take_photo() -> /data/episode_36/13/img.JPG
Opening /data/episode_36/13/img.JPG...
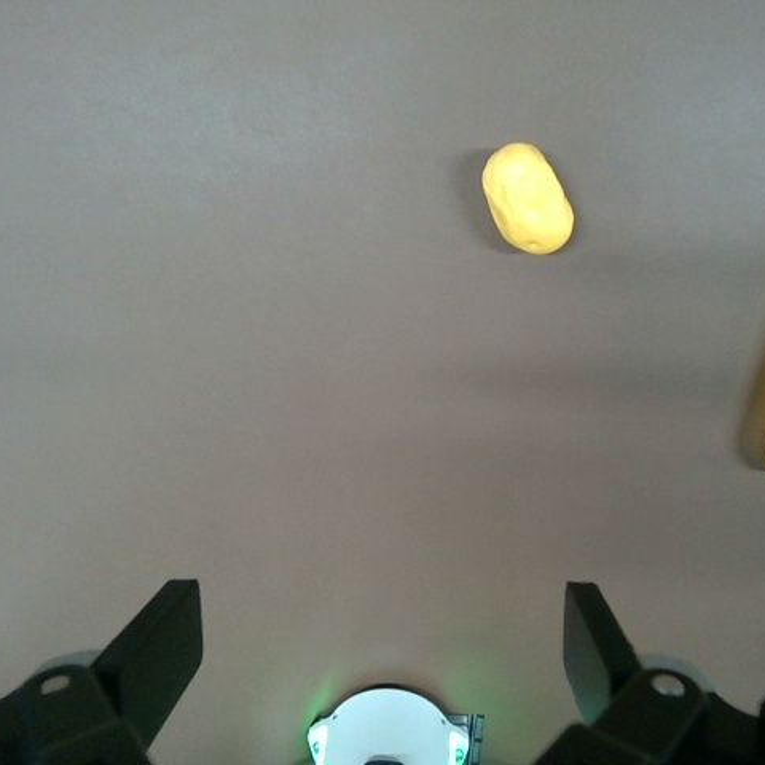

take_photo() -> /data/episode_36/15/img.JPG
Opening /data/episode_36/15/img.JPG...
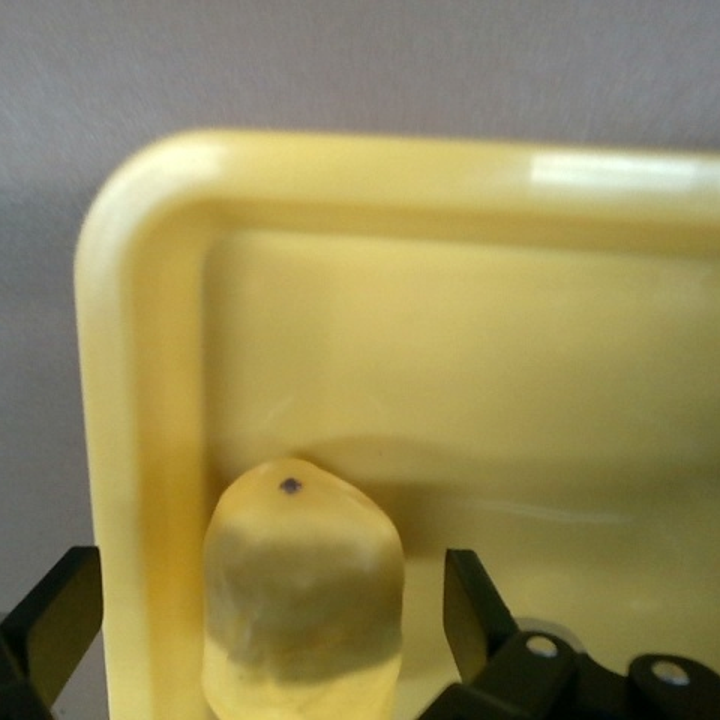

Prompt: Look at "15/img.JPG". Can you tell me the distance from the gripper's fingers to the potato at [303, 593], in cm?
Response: 2.1cm

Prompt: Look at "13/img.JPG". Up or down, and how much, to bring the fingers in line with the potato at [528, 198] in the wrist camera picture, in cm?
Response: Up by 18.0cm

